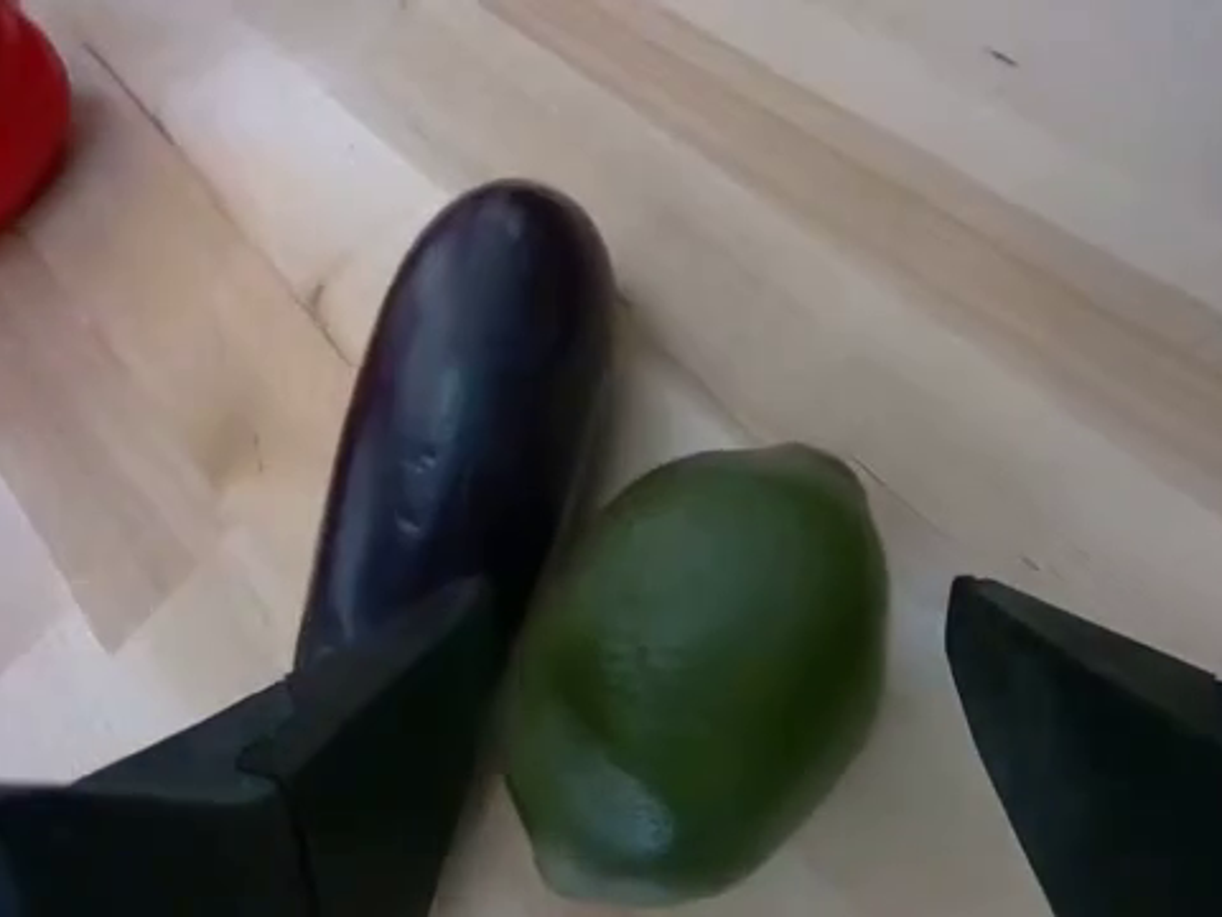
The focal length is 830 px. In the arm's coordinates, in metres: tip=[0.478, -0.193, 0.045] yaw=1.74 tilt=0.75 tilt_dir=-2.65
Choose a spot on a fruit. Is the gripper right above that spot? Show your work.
Fruit: at (693, 668)
Going straight down, the gripper lands at: (724, 609)
Gap right in the image ~ -0.004 m
Gap up in the image ~ -0.007 m
Image right, in the arm's axes = (cos(yaw), sin(yaw)) = (cos(1.74), sin(1.74)) = (-0.168, 0.986)
Image up, in the arm's axes = (-sin(yaw), cos(yaw)) = (-0.986, -0.168)
Move = gap right * image right + gap up * image up = -0.004 * (-0.168, 0.986) + (-0.007) * (-0.986, -0.168) = (0.008, -0.003) m
Goal = tip + move = (0.478, -0.193) + (0.008, -0.003) = (0.486, -0.196) m
Distance to move = sqrt(0.008**2 + (-0.003)**2) = 0.009 m
Lined up (within 0.02 m)? 0.009 < 0.02, so yes
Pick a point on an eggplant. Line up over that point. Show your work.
Eggplant: at (451, 424)
Going straight down, the gripper lands at: (724, 609)
Gap right in the image ~ -0.048 m
Gap up in the image ~ 0.036 m
Image right, in the arm's axes = (cos(yaw), sin(yaw)) = (cos(1.74), sin(1.74)) = (-0.168, 0.986)
Image up, in the arm's axes = (-sin(yaw), cos(yaw)) = (-0.986, -0.168)
Move = gap right * image right + gap up * image up = -0.048 * (-0.168, 0.986) + 0.036 * (-0.986, -0.168) = (-0.027, -0.053) m
Goal = tip + move = (0.478, -0.193) + (-0.027, -0.053) = (0.451, -0.246) m
Distance to move = sqrt((-0.027)**2 + (-0.053)**2) = 0.059 m
Lined up before the move (within 0.02 m)? 0.059 >= 0.02, so no
